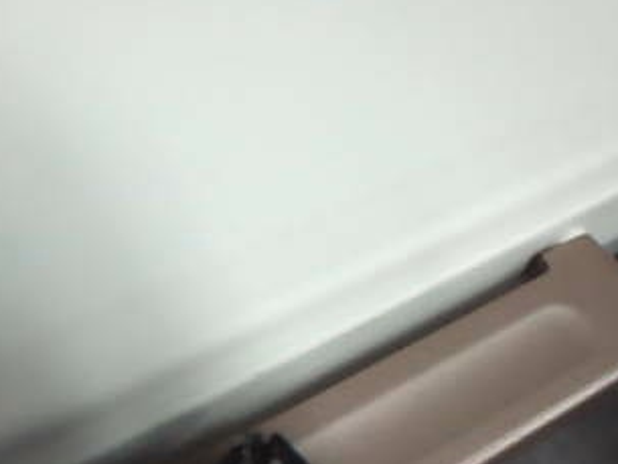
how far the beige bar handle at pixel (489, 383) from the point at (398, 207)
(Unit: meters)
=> around 0.032 meters
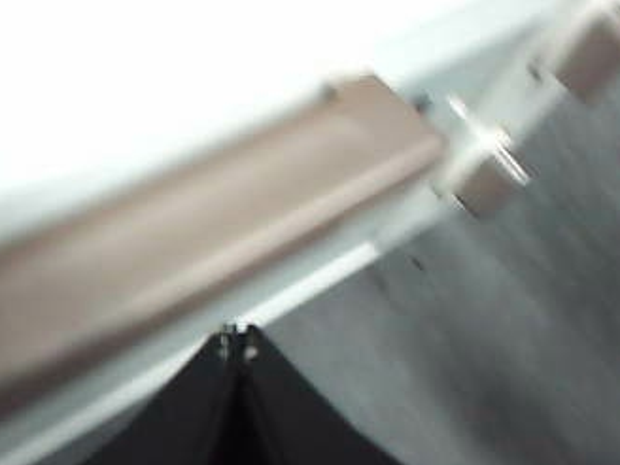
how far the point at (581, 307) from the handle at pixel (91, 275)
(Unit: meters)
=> around 0.325 meters
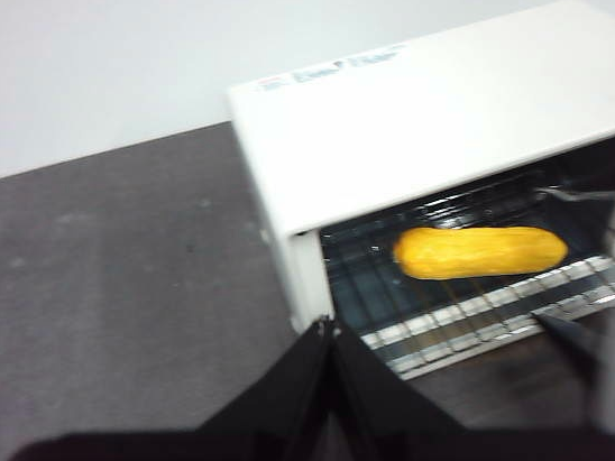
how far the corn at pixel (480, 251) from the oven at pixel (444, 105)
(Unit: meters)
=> around 0.114 meters
